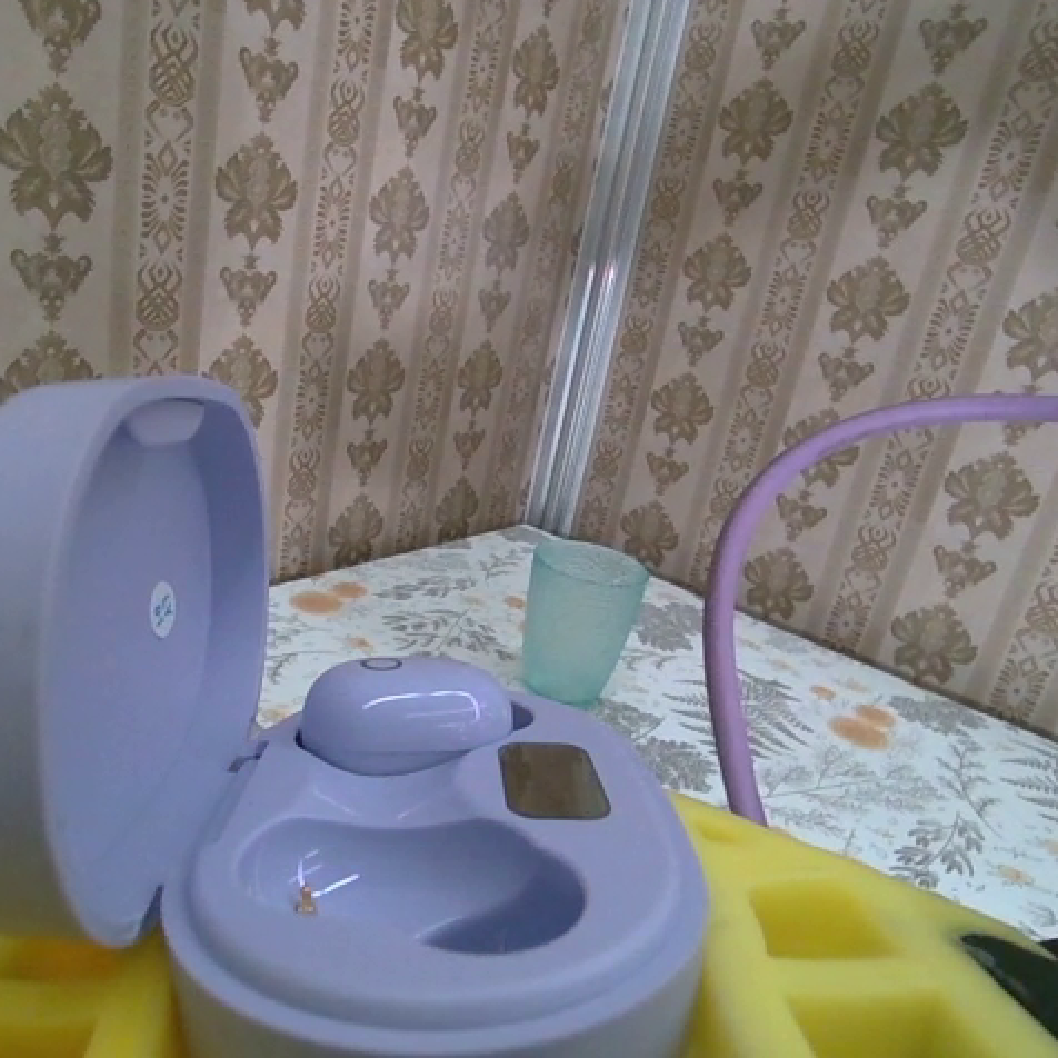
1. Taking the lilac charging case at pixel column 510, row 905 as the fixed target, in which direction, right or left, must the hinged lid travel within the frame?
right
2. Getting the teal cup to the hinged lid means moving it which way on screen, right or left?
left
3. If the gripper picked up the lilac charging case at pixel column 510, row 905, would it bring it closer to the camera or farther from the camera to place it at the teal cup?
farther
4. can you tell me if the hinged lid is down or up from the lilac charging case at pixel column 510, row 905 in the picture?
up
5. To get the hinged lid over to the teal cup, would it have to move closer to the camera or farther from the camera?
farther
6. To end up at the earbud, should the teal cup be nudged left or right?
left
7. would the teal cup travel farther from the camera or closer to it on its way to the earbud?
closer
